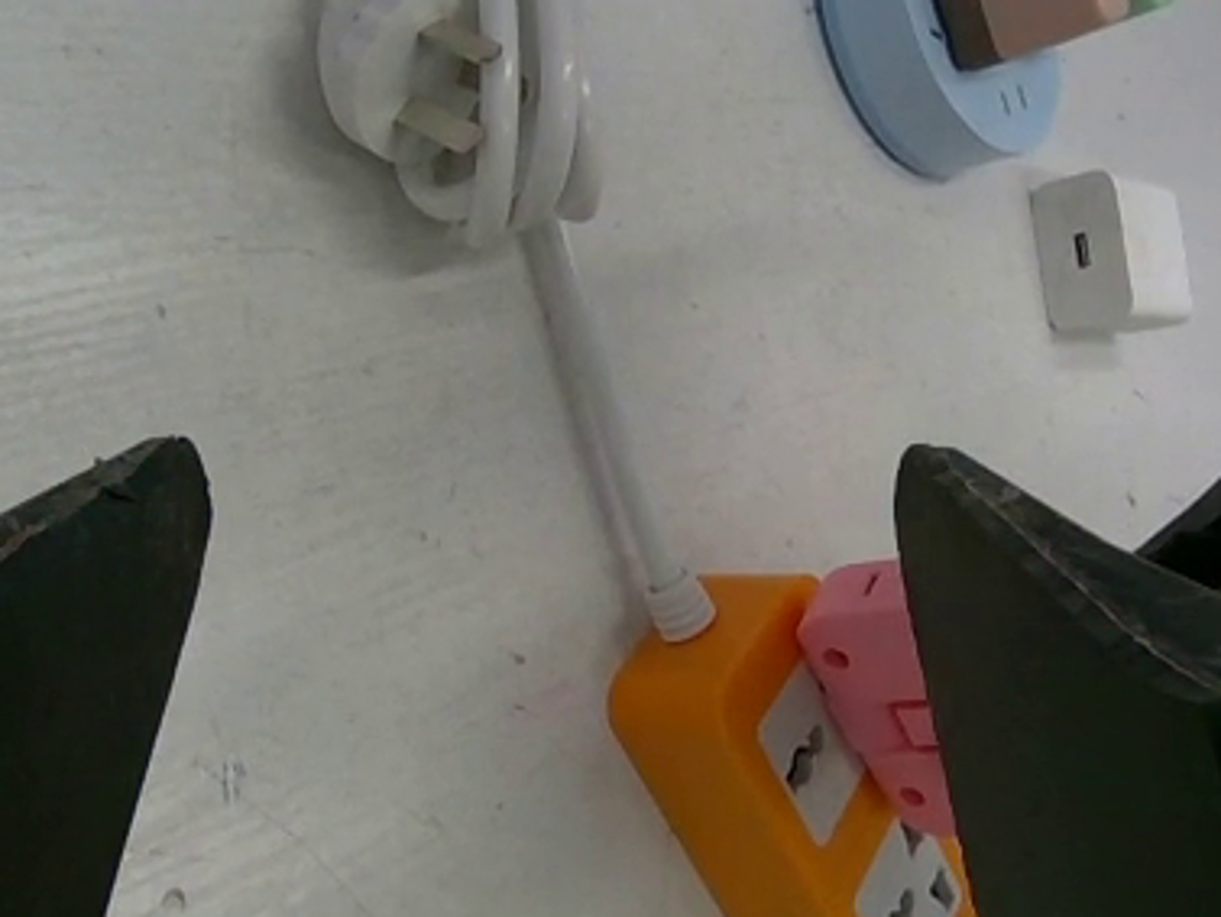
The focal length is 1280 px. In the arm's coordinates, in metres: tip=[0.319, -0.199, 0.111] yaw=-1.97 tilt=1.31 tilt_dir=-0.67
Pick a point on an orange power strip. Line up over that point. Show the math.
Orange power strip: pixel (850, 908)
Going straight down, the gripper lands at: (162, 550)
Offset right in the picture ≈ 0.152 m
Offset up in the picture ≈ -0.065 m
Picture right, in the arm's axes = (cos(yaw), sin(yaw)) = (cos(-1.97), sin(-1.97)) = (-0.389, -0.921)
Picture up, in the arm's axes = (-sin(yaw), cos(yaw)) = (0.921, -0.389)
Move = offset right · picture right + offset up · picture up = 0.152 · (-0.389, -0.921) + (-0.065) · (0.921, -0.389) = (-0.119, -0.115) m
Target = tip + move = (0.319, -0.199) + (-0.119, -0.115) = (0.200, -0.314) m
Length of the move = √((-0.119)² + (-0.115)²) = 0.165 m
Lined up to begin with (within 0.02 m)? 0.165 ≥ 0.02, so no
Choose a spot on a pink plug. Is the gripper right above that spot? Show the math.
Pink plug: pixel (856, 639)
Going straight down, the gripper lands at: (162, 550)
Offset right in the picture ≈ 0.130 m
Offset up in the picture ≈ -0.010 m
Picture right, in the arm's axes = (cos(yaw), sin(yaw)) = (cos(-1.97), sin(-1.97)) = (-0.389, -0.921)
Picture up, in the arm's axes = (-sin(yaw), cos(yaw)) = (0.921, -0.389)
Move = offset right · picture right + offset up · picture up = 0.130 · (-0.389, -0.921) + (-0.010) · (0.921, -0.389) = (-0.060, -0.116) m
Target = tip + move = (0.319, -0.199) + (-0.060, -0.116) = (0.259, -0.315) m
Length of the move = √((-0.060)² + (-0.116)²) = 0.131 m
Lined up (within 0.02 m)? 0.131 ≥ 0.02, so no
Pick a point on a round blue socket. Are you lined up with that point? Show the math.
Round blue socket: pixel (944, 115)
Going straight down, the gripper lands at: (162, 550)
Offset right in the picture ≈ 0.212 m
Offset up in the picture ≈ 0.146 m
Picture right, in the arm's axes = (cos(yaw), sin(yaw)) = (cos(-1.97), sin(-1.97)) = (-0.389, -0.921)
Picture up, in the arm's axes = (-sin(yaw), cos(yaw)) = (0.921, -0.389)
Move = offset right · picture right + offset up · picture up = 0.212 · (-0.389, -0.921) + 0.146 · (0.921, -0.389) = (0.052, -0.252) m
Target = tip + move = (0.319, -0.199) + (0.052, -0.252) = (0.371, -0.451) m
Length of the move = √(0.052² + (-0.252)²) = 0.257 m
Lined up (within 0.02 m)? 0.257 ≥ 0.02, so no
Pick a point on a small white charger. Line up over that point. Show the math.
Small white charger: pixel (1109, 234)
Going straight down, the gripper lands at: (162, 550)
Offset right in the picture ≈ 0.319 m
Offset up in the picture ≈ 0.138 m
Picture right, in the arm's axes = (cos(yaw), sin(yaw)) = (cos(-1.97), sin(-1.97)) = (-0.389, -0.921)
Picture up, in the arm's axes = (-sin(yaw), cos(yaw)) = (0.921, -0.389)
Move = offset right · picture right + offset up · picture up = 0.319 · (-0.389, -0.921) + 0.138 · (0.921, -0.389) = (0.003, -0.347) m
Target = tip + move = (0.319, -0.199) + (0.003, -0.347) = (0.322, -0.546) m
Length of the move = √(0.003² + (-0.347)²) = 0.347 m
Lined up to begin with (within 0.02 m)? 0.347 ≥ 0.02, so no
